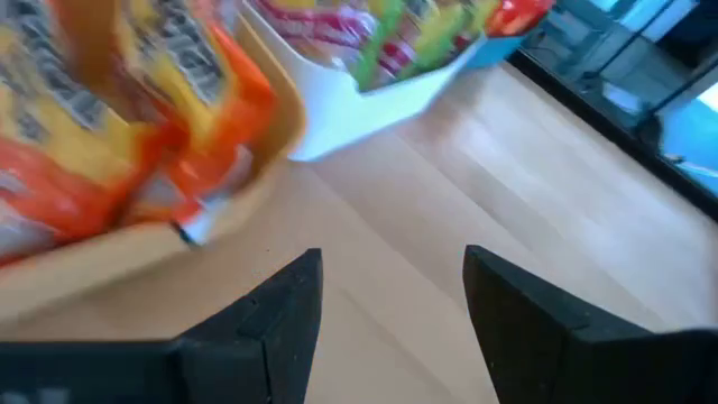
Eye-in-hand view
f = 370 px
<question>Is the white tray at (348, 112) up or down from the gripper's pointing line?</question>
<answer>up</answer>
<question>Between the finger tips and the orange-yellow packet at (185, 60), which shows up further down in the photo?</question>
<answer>the finger tips</answer>
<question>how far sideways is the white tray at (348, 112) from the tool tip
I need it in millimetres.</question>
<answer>left by 18</answer>
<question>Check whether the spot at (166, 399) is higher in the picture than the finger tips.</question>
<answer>no</answer>
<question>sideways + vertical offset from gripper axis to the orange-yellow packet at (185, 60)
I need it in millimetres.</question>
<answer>left by 81 / up by 57</answer>
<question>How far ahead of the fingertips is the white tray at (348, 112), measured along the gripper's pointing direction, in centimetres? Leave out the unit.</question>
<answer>13.5</answer>
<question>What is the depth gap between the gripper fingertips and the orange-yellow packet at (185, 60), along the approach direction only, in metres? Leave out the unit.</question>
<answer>0.062</answer>
